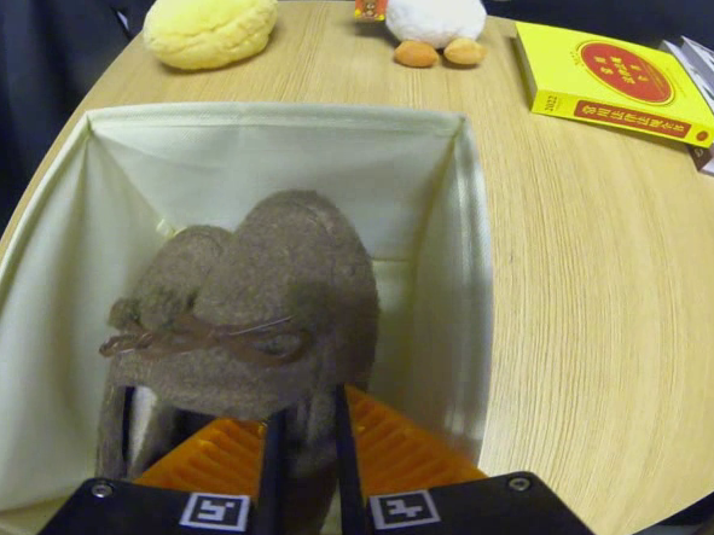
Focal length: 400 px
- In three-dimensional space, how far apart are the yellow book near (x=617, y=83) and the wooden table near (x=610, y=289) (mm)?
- Close to 274 mm.
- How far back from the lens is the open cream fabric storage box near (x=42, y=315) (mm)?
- Depth: 162 mm.
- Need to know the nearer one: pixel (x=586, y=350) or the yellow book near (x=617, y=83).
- I'd say pixel (x=586, y=350).
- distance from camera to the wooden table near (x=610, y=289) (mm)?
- The depth is 303 mm.
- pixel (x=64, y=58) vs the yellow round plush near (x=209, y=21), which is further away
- Pixel (x=64, y=58) lies farther out.
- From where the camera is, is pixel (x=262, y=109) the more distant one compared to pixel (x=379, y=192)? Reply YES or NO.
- NO
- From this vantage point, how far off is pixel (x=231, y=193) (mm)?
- Estimated at 228 mm.
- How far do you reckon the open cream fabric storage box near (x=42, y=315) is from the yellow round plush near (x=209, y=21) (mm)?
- That's roughly 372 mm.
